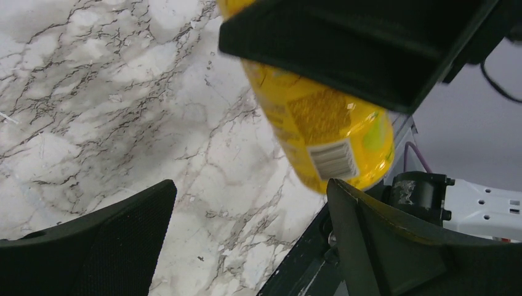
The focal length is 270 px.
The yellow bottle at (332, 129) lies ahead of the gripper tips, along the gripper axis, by 1.0 cm.
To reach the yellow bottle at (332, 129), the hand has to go right.
